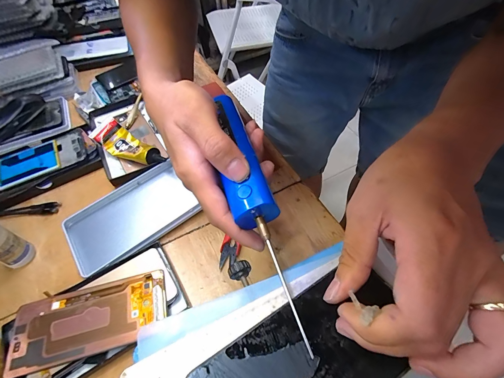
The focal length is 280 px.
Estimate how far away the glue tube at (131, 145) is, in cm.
43.6
